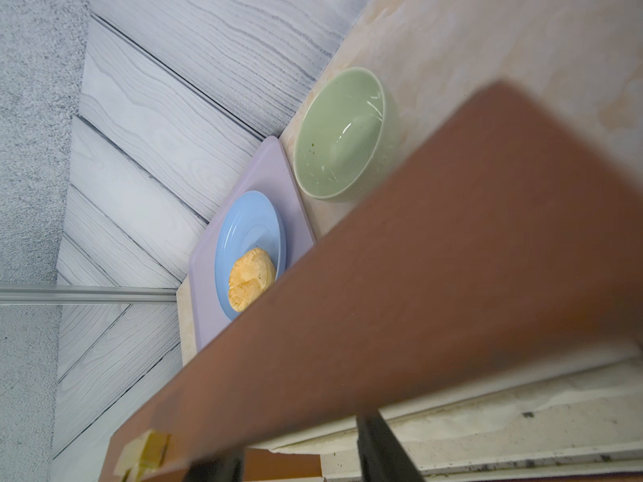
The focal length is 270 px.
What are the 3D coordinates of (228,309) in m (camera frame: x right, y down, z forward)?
(-0.156, 0.107, 0.434)

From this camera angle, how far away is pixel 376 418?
0.234 ft

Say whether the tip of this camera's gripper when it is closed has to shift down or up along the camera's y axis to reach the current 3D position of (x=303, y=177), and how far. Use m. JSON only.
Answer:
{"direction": "up", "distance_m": 0.117}

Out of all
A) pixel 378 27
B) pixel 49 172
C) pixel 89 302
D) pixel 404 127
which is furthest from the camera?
pixel 89 302

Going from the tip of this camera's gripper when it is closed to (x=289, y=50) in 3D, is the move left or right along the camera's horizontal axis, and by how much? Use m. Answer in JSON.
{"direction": "left", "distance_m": 0.035}

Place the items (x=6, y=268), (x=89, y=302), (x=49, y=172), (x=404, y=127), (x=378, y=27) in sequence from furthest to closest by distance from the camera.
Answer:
(x=89, y=302)
(x=6, y=268)
(x=49, y=172)
(x=378, y=27)
(x=404, y=127)

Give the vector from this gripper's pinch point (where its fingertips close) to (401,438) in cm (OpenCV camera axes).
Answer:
(6.4, 7.6, 9.9)

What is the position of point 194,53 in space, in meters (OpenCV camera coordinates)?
(-0.157, -0.214, 0.329)

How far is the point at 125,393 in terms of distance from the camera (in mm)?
535

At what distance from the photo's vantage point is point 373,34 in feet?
1.080

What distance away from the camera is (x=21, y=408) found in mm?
438

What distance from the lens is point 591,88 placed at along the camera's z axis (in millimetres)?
196

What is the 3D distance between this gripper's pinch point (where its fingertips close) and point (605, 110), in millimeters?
246

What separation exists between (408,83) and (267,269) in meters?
0.249

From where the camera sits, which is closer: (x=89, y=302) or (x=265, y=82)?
(x=265, y=82)

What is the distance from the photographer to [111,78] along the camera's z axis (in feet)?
1.055

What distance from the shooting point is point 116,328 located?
0.576 m

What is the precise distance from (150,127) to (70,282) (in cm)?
42.2

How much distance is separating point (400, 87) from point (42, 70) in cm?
40.3

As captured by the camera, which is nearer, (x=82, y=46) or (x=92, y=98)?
(x=82, y=46)

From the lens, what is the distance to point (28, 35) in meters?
0.269

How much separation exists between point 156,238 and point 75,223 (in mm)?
130

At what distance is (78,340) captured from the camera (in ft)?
1.737

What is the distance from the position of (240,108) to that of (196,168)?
12.4cm

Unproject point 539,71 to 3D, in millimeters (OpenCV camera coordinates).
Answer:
(156, -114, 216)

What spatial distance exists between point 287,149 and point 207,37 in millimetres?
155

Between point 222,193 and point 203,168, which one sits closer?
point 203,168
